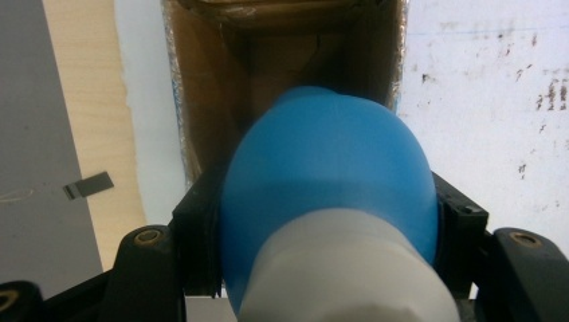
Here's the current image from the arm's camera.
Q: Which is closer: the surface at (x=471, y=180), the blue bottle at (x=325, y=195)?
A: blue bottle at (x=325, y=195)
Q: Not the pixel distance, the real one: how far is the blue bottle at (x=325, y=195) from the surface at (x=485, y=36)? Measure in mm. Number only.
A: 298
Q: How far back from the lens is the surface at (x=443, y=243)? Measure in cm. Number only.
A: 8.0
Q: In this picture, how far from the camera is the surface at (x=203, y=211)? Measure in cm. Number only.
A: 7.4
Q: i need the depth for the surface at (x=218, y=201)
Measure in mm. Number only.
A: 82
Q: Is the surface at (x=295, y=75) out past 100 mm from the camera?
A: Yes.
